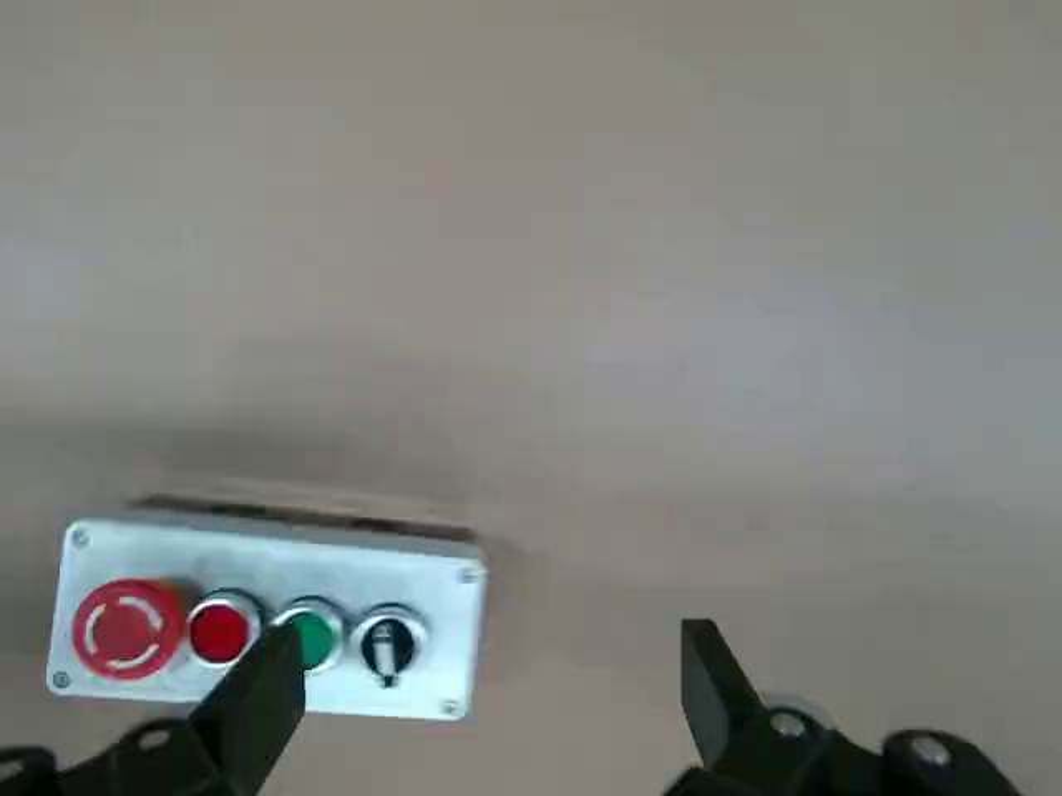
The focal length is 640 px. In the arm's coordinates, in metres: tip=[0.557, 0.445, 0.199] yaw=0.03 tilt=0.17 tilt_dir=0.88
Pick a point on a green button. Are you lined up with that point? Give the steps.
Green button: at (316, 634)
Where the gripper would land: (479, 507)
Error right in the picture ≈ -0.067 m
Error up in the picture ≈ -0.037 m
Picture right, in the arm's axes = (cos(yaw), sin(yaw)) = (cos(0.03), sin(0.03)) = (1.000, 0.030)
Picture up, in the arm's axes = (-sin(yaw), cos(yaw)) = (-0.030, 1.000)
Move = error right × picture right + error up × picture up = -0.067 × (1.000, 0.030) + (-0.037) × (-0.030, 1.000) = (-0.066, -0.039) m
Goal = tip + move = (0.557, 0.445) + (-0.066, -0.039) = (0.491, 0.406) m
Distance to move = √((-0.066)² + (-0.039)²) = 0.077 m
Lined up (within 0.02 m)? 0.077 ≥ 0.02, so no
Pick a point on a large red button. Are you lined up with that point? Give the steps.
Large red button: at (130, 621)
Where the gripper would land: (479, 507)
Error right in the picture ≈ -0.135 m
Error up in the picture ≈ -0.028 m
Picture right, in the arm's axes = (cos(yaw), sin(yaw)) = (cos(0.03), sin(0.03)) = (1.000, 0.030)
Picture up, in the arm's axes = (-sin(yaw), cos(yaw)) = (-0.030, 1.000)
Move = error right × picture right + error up × picture up = -0.135 × (1.000, 0.030) + (-0.028) × (-0.030, 1.000) = (-0.134, -0.032) m
Goal = tip + move = (0.557, 0.445) + (-0.134, -0.032) = (0.423, 0.413) m
Distance to move = √((-0.134)² + (-0.032)²) = 0.138 m
Lined up (within 0.02 m)? 0.138 ≥ 0.02, so no
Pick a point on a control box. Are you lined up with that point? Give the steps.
Control box: at (168, 596)
Where the gripper would land: (479, 507)
Error right in the picture ≈ -0.124 m
Error up in the picture ≈ -0.020 m
Picture right, in the arm's axes = (cos(yaw), sin(yaw)) = (cos(0.03), sin(0.03)) = (1.000, 0.030)
Picture up, in the arm's axes = (-sin(yaw), cos(yaw)) = (-0.030, 1.000)
Move = error right × picture right + error up × picture up = -0.124 × (1.000, 0.030) + (-0.020) × (-0.030, 1.000) = (-0.123, -0.024) m
Goal = tip + move = (0.557, 0.445) + (-0.123, -0.024) = (0.434, 0.421) m
Distance to move = √((-0.123)² + (-0.024)²) = 0.125 m
Lined up (within 0.02 m)? 0.125 ≥ 0.02, so no
